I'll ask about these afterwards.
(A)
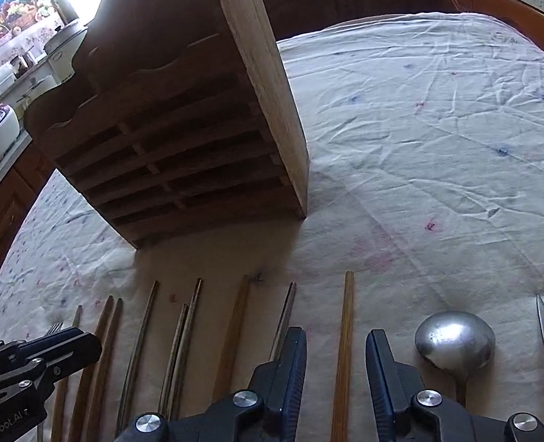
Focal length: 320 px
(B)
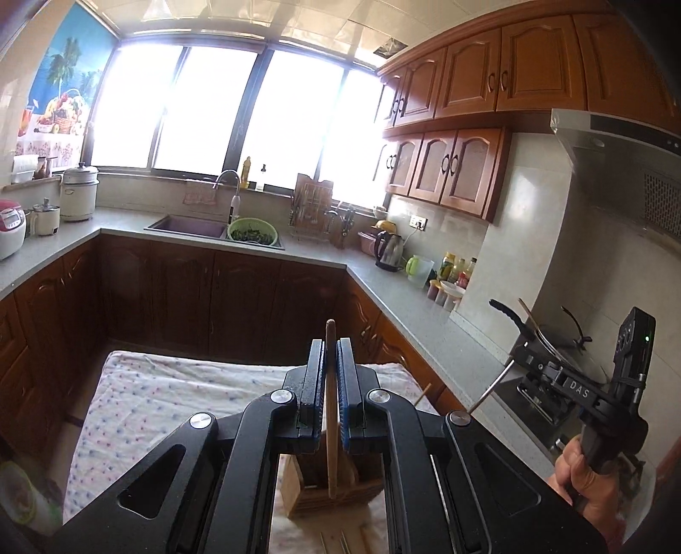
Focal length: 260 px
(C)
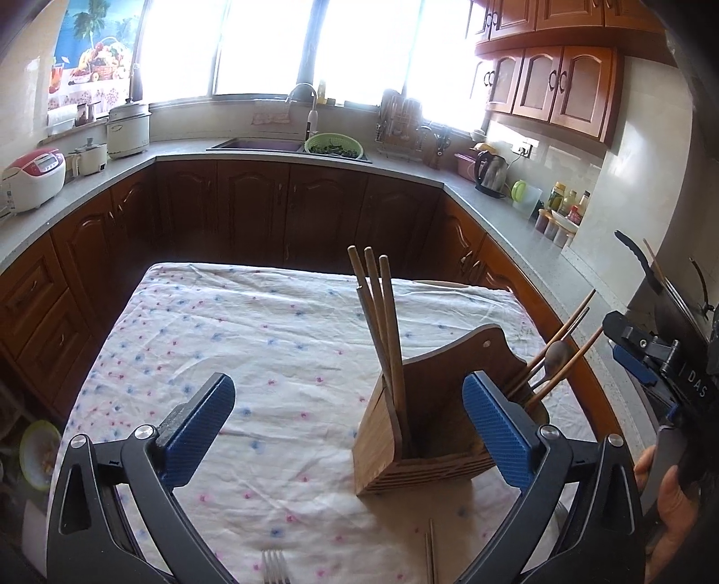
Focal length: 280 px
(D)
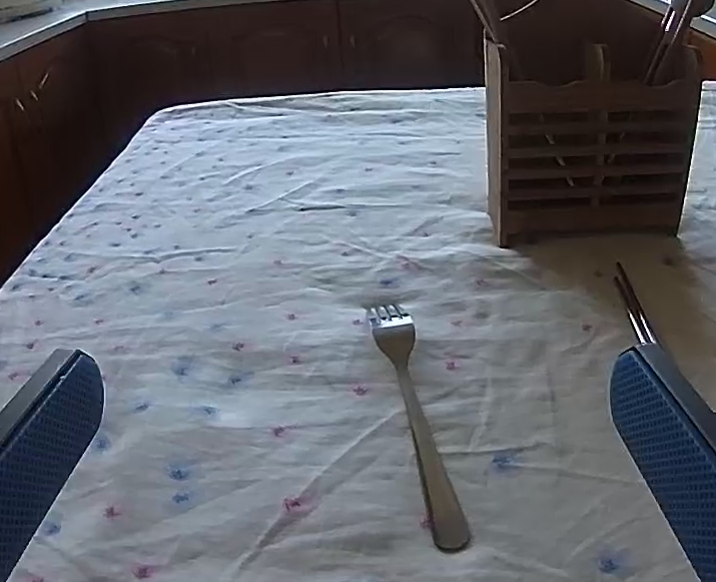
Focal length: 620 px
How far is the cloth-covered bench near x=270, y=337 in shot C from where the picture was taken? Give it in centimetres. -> 37.5 cm
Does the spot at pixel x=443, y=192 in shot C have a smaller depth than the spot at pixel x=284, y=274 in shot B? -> yes
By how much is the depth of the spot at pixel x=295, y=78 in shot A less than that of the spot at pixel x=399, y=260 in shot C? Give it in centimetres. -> 112.5 cm
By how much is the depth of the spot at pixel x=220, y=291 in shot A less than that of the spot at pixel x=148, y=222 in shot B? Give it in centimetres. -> 110.4 cm
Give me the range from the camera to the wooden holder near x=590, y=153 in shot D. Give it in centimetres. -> 38.8 cm
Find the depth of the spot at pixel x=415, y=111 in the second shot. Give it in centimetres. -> 122.3 cm
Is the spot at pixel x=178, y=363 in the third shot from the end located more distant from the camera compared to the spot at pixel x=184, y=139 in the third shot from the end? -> no
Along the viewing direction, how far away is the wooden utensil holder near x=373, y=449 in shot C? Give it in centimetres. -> 19.2 cm
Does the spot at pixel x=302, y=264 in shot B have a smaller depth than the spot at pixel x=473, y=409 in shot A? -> no
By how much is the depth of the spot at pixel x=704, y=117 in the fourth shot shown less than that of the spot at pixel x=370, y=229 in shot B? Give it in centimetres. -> 131.0 cm
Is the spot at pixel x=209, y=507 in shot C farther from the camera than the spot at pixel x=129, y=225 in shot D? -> no
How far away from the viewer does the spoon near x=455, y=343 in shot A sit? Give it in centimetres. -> 11.1 cm
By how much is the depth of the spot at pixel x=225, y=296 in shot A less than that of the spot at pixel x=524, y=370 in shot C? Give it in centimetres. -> 3.2 cm
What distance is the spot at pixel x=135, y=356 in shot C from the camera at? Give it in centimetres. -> 29.5 cm
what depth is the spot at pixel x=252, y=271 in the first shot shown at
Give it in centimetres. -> 18.2 cm
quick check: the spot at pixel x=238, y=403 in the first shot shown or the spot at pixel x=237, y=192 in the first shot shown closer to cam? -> the spot at pixel x=238, y=403 in the first shot shown
